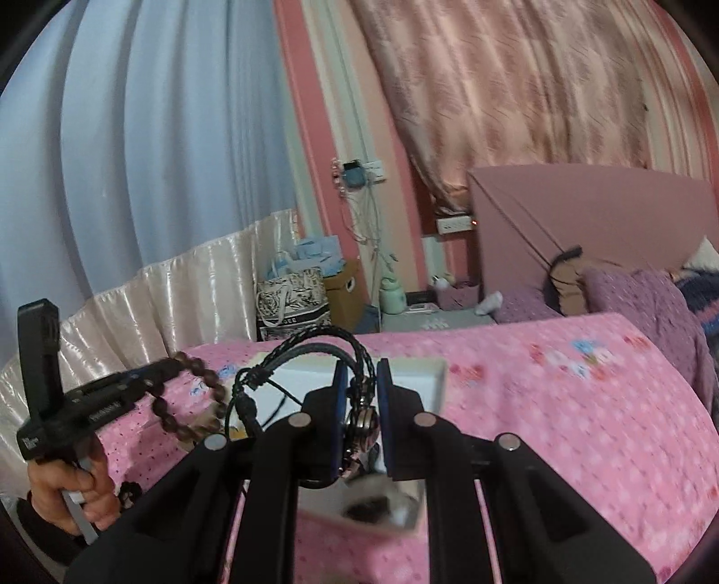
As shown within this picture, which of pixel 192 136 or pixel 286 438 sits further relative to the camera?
pixel 192 136

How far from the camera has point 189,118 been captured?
21.17 inches

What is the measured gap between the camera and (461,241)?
111.6cm

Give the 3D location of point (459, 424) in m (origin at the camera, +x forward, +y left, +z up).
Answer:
(0.279, -0.114, -0.148)

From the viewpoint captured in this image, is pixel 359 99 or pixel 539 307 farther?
pixel 359 99

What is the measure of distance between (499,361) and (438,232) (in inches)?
34.15

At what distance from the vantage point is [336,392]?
0.305 ft

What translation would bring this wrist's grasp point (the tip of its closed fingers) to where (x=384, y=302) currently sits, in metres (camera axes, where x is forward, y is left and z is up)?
(1.101, -0.107, 0.009)

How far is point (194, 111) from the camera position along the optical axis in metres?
0.54

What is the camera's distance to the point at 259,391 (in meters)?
0.41

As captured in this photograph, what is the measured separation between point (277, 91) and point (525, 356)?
1.33 meters

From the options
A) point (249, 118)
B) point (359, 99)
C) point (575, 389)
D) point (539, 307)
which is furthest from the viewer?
point (359, 99)

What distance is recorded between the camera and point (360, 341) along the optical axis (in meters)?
0.48

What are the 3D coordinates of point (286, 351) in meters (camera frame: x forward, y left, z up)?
(0.123, 0.034, -0.026)

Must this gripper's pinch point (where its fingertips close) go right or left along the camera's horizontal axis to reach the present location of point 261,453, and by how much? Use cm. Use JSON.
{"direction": "left", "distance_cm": 2.6}

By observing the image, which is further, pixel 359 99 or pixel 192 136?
pixel 359 99

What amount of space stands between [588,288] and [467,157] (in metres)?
0.69

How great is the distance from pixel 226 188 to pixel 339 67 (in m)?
0.78

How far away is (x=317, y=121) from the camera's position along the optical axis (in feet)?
3.35

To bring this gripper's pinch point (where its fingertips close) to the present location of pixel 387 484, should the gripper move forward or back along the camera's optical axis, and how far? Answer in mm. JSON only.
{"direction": "forward", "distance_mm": 72}

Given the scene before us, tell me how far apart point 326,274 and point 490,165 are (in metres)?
0.80

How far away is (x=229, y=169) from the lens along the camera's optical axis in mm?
661

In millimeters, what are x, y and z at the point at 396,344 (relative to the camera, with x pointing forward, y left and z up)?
(444, -59, -79)

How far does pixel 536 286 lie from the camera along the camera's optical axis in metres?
0.97

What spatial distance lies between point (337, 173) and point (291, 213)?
28.3cm

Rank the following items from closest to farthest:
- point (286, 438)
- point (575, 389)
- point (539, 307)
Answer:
point (286, 438) < point (575, 389) < point (539, 307)

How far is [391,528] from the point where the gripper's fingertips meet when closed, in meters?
0.16
